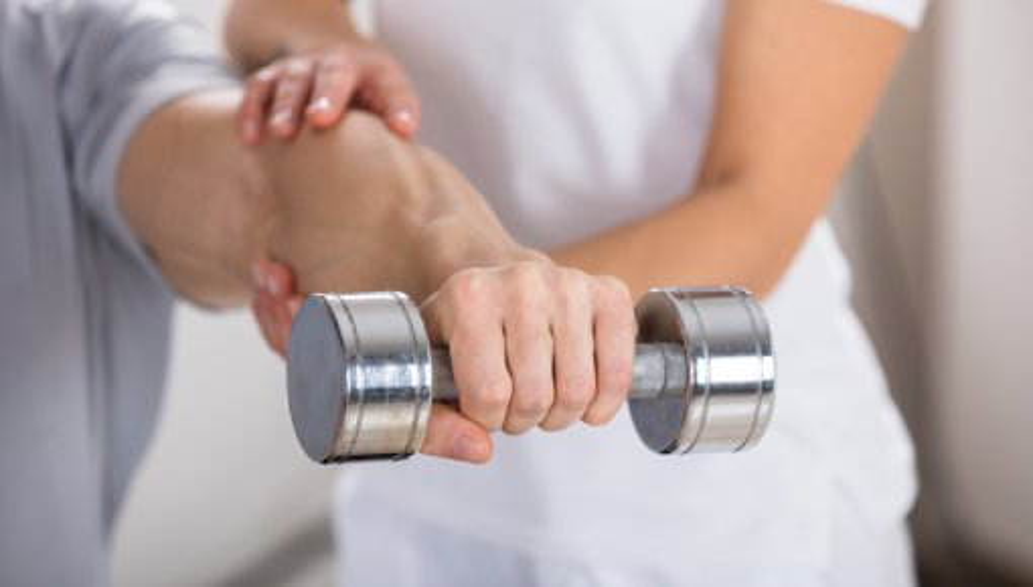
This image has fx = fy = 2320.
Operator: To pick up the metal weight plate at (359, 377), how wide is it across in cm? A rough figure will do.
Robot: ~7 centimetres.
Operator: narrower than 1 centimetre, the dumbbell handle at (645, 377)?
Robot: No.
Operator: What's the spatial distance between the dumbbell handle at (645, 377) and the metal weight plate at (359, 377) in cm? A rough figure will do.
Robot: ~14 centimetres.
